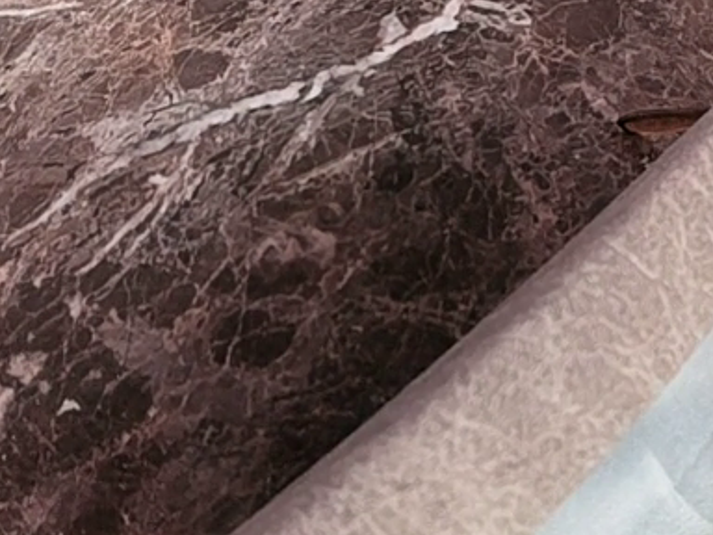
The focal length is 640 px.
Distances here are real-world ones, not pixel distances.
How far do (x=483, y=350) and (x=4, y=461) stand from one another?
0.416 ft

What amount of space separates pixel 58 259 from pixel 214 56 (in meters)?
0.075

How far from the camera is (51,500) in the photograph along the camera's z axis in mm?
131

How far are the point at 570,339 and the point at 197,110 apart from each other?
138 millimetres

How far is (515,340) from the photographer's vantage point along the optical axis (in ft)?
0.204

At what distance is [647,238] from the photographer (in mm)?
67

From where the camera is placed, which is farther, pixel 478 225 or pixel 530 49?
pixel 530 49

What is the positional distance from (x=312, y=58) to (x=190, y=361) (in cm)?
9.4

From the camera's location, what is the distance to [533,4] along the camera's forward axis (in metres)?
0.194

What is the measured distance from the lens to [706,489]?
128 mm

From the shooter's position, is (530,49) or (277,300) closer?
(277,300)

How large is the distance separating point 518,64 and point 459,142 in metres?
0.037

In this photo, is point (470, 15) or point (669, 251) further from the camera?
point (470, 15)

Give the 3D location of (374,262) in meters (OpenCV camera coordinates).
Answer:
(0.004, -0.001, 0.156)

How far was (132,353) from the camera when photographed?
0.477 feet

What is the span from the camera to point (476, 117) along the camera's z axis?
17.4 centimetres

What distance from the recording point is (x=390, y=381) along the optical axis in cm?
14.5

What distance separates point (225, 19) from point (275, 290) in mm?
92

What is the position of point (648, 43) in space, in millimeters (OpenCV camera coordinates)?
(98, -76, 190)

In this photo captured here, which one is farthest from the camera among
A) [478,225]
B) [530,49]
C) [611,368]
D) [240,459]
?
[530,49]

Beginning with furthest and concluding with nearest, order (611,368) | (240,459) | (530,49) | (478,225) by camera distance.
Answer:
1. (530,49)
2. (478,225)
3. (240,459)
4. (611,368)

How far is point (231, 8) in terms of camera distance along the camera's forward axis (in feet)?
0.616

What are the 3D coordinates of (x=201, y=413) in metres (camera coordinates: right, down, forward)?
(-0.036, 0.033, 0.141)
